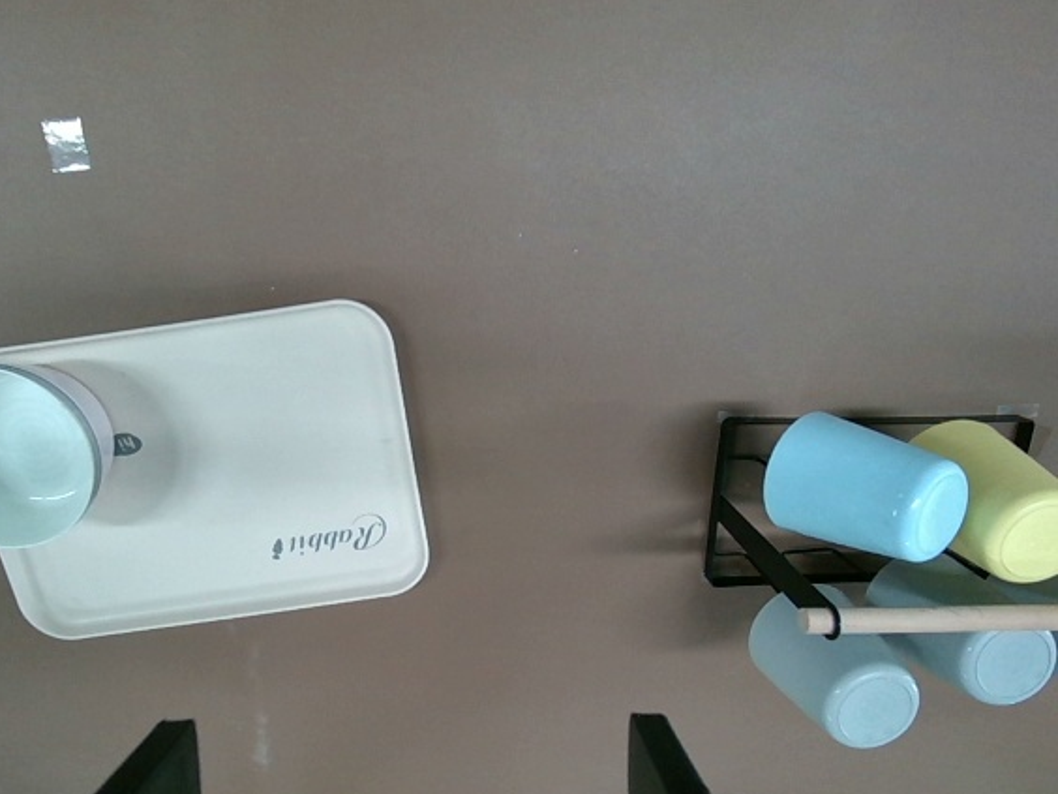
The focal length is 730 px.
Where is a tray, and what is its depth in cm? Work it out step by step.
Position in the image: (263, 494)
Opposite edges: (172, 326), (214, 619)
Size in the image = √((214 − 172)² + (619 − 326)²) = 296 px
Real size ≈ 22.1 cm
Depth = focal length × real size ÷ size in the image = 730 × 22.1 ÷ 296 = 54.5 cm
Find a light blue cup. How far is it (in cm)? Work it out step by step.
Position in the image: (852, 485)
Opposite edges: (847, 545), (884, 434)
Size in the image = √((884 − 847)² + (545 − 434)²) = 117 px
Real size ≈ 6.5 cm
Depth = focal length × real size ÷ size in the image = 730 × 6.5 ÷ 117 = 40.6 cm
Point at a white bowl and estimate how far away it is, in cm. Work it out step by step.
Position in the image: (0, 445)
Opposite edges: (2, 366), (2, 547)
Size in the image = 547 − 366 = 181 px
Real size ≈ 11.6 cm
Depth = focal length × real size ÷ size in the image = 730 × 11.6 ÷ 181 = 46.8 cm
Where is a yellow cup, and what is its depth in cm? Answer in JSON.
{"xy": [1010, 530], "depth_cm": 38.7}
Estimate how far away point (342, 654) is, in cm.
56.8
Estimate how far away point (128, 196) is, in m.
0.456
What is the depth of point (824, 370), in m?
0.513
